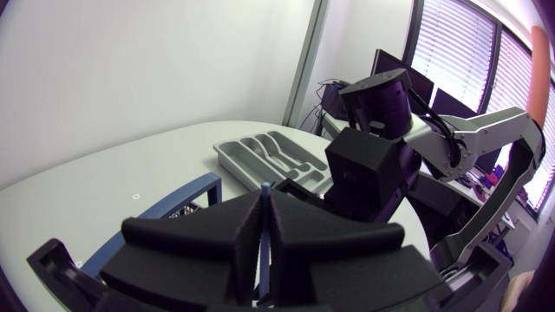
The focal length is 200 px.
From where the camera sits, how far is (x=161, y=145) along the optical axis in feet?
1.961

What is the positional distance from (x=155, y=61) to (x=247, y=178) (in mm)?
491

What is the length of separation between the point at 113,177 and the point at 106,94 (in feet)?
0.848

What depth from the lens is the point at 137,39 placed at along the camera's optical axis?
44.8cm

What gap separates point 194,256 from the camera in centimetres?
3.8

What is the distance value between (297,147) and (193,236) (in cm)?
67.2

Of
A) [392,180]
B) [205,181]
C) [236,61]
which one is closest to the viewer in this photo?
[392,180]

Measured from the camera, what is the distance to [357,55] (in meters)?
1.747

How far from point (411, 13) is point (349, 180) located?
2313 millimetres

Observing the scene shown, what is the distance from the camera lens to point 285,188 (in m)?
0.197

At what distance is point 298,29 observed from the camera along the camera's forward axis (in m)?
1.066

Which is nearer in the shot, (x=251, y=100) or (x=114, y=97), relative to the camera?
(x=114, y=97)

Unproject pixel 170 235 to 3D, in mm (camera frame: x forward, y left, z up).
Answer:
(38, 23, -22)

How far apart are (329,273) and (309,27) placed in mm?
941

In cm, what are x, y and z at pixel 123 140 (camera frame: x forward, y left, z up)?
(55.8, 51.5, 0.3)

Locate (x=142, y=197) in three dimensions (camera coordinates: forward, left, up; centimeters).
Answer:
(39.1, 30.6, -13.5)

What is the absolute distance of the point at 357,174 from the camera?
11.7cm

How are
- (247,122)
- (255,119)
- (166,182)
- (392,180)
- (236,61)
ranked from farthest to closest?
(255,119) → (247,122) → (236,61) → (166,182) → (392,180)

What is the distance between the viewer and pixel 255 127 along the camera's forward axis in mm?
882

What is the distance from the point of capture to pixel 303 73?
0.874m

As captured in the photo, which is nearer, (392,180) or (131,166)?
(392,180)

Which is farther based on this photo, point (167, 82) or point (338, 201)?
point (167, 82)

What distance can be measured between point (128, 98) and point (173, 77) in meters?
0.182
